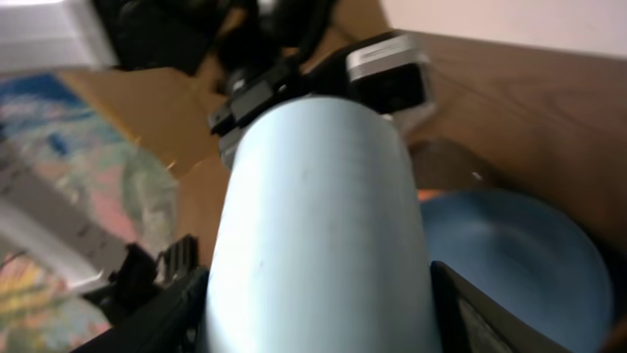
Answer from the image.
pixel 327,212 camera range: 78 millimetres
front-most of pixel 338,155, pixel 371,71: Pixel 338,155
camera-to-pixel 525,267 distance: 308 millimetres
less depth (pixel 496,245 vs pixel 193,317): Pixel 193,317
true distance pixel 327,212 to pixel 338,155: 18 millimetres
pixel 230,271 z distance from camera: 78 millimetres
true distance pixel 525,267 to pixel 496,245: 35 millimetres
